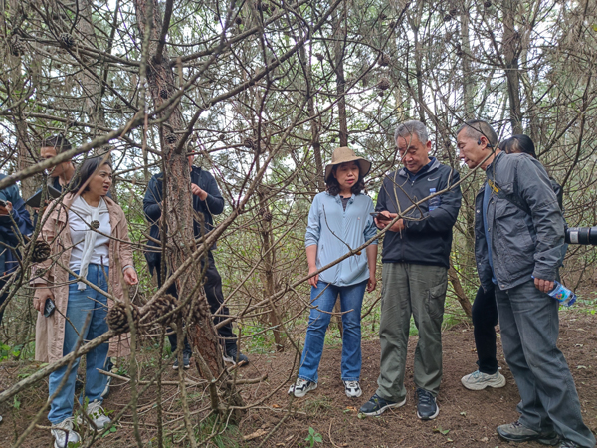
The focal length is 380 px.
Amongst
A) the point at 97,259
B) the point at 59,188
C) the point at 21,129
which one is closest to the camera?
the point at 21,129

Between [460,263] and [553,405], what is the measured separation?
2686 mm

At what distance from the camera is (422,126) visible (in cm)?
313

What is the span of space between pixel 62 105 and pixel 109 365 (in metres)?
2.74

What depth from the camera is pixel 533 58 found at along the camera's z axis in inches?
153

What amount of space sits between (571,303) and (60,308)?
135 inches

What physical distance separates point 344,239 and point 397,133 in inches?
39.2

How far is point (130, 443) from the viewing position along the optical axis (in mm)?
2521

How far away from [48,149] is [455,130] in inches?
159

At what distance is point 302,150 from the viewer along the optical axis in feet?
17.2

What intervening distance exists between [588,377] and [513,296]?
160 cm

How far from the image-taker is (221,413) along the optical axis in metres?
2.21

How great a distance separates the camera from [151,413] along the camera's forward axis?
279 centimetres

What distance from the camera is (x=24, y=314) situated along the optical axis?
445 cm

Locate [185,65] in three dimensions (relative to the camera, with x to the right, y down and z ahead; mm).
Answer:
(-807, -1134, 2746)

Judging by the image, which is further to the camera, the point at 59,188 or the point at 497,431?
the point at 59,188

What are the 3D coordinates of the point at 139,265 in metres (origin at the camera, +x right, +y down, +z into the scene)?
(-2.19, 0.57, 5.31)

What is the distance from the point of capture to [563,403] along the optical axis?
90.2 inches

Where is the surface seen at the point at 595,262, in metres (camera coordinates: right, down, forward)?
(3.90, 0.50, 5.05)

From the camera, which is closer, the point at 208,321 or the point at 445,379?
the point at 208,321

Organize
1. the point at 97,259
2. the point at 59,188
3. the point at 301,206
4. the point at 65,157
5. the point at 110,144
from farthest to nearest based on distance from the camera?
the point at 301,206, the point at 59,188, the point at 97,259, the point at 110,144, the point at 65,157

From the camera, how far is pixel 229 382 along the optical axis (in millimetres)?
2207

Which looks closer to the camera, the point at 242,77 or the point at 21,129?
the point at 21,129
